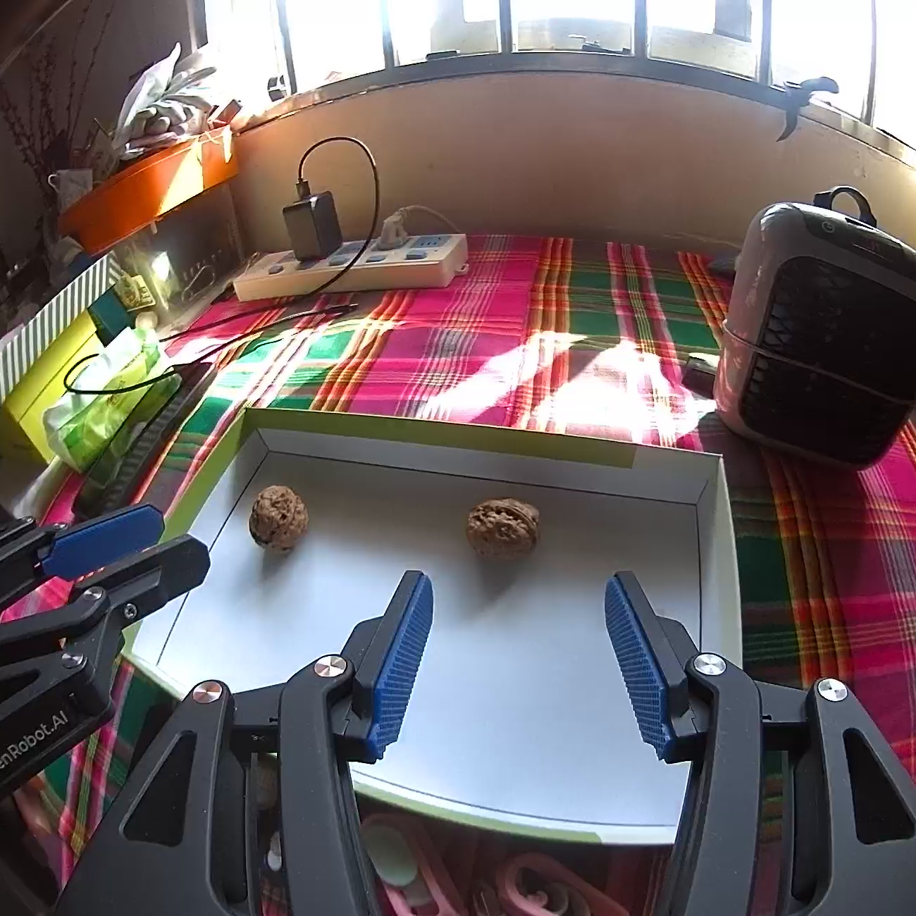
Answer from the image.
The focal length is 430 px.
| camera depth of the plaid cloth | 6.4 inches |
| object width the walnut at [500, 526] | 1.1 inches |
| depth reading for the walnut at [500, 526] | 6.5 inches |
